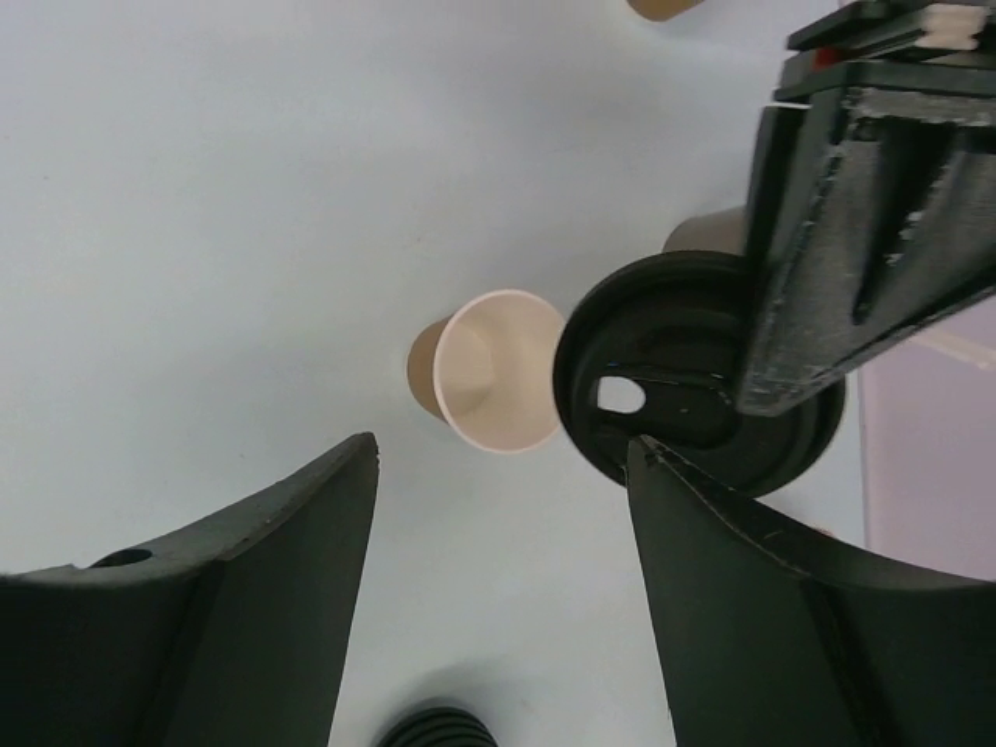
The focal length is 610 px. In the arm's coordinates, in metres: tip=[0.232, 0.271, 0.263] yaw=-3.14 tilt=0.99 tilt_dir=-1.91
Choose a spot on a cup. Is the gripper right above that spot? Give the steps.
Cup: pixel (483, 361)
Spot straight below the gripper: (316, 412)
Offset right in the picture ≈ 0.110 m
Offset up in the picture ≈ 0.033 m
Picture right, in the arm's axes = (cos(yaw), sin(yaw)) = (cos(-3.14), sin(-3.14)) = (-1.000, -0.002)
Picture up, in the arm's axes = (-sin(yaw), cos(yaw)) = (0.002, -1.000)
Move = offset right × picture right + offset up × picture up = 0.110 × (-1.000, -0.002) + 0.033 × (0.002, -1.000) = (-0.110, -0.033) m
Target = tip + move = (0.232, 0.271) + (-0.110, -0.033) = (0.122, 0.238) m
Length of the move = √((-0.110)² + (-0.033)²) = 0.115 m
Lined up (within 0.02 m)? 0.115 ≥ 0.02, so no
